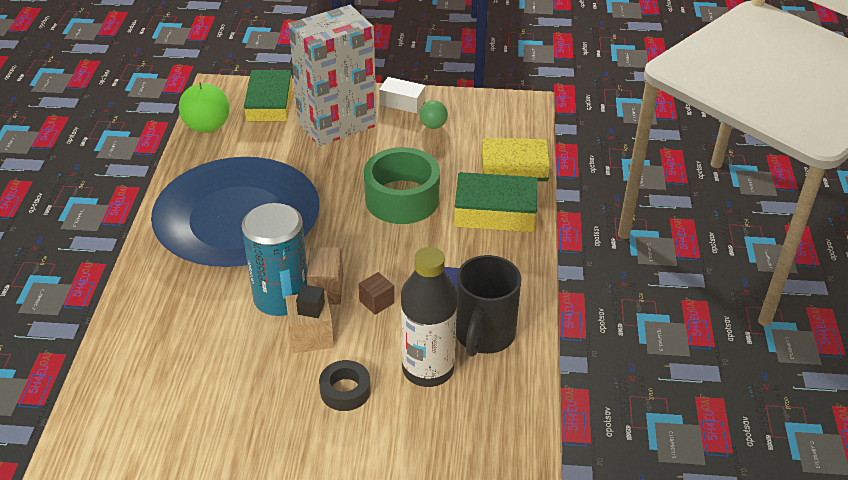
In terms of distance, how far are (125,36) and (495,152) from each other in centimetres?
199.2

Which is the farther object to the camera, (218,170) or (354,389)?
(218,170)

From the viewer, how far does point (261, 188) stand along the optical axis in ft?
4.399

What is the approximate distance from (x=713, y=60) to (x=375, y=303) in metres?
1.233

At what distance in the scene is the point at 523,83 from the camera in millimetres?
2861

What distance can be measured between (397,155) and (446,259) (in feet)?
0.549

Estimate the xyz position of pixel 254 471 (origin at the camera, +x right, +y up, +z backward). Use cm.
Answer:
(-17.0, -23.2, -102.7)

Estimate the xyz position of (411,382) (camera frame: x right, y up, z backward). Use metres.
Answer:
(-0.014, -0.154, -1.111)

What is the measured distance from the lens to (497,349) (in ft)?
3.740

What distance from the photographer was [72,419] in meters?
1.072

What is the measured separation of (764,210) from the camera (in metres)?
2.474

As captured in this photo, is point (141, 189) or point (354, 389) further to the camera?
point (141, 189)

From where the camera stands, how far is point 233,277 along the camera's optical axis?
122.7cm

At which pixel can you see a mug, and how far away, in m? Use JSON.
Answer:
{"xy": [487, 314], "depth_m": 1.098}

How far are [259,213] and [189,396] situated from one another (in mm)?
211

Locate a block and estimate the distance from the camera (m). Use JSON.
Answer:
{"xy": [402, 95], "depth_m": 1.459}

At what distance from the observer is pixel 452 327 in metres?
1.062

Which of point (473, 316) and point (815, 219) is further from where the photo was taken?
point (815, 219)

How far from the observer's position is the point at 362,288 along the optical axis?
3.862 feet
